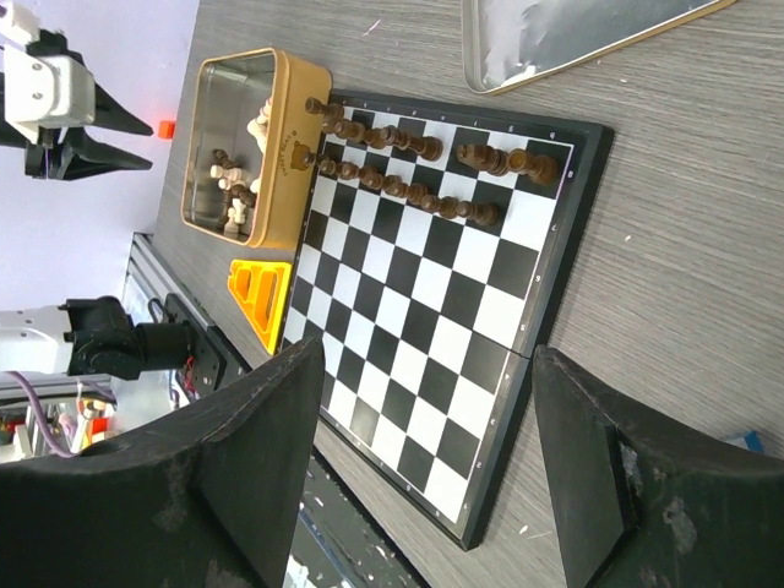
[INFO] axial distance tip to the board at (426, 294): 16 centimetres
